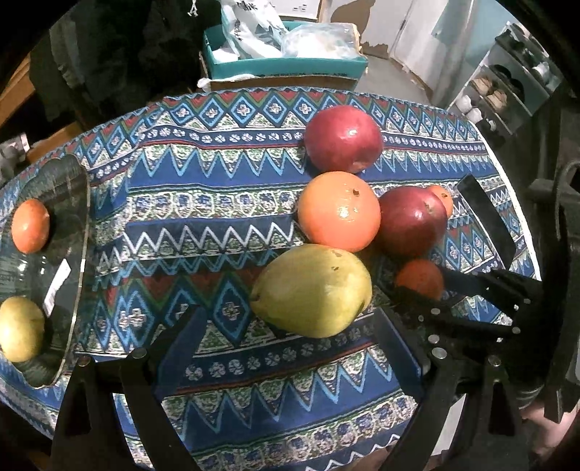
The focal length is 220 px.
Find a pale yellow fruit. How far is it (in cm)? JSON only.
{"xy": [315, 288], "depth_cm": 11.3}
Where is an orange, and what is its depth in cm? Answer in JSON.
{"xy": [339, 211], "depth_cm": 14.8}
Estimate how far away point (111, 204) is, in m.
0.17
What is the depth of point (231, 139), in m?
0.20
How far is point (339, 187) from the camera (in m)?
0.15
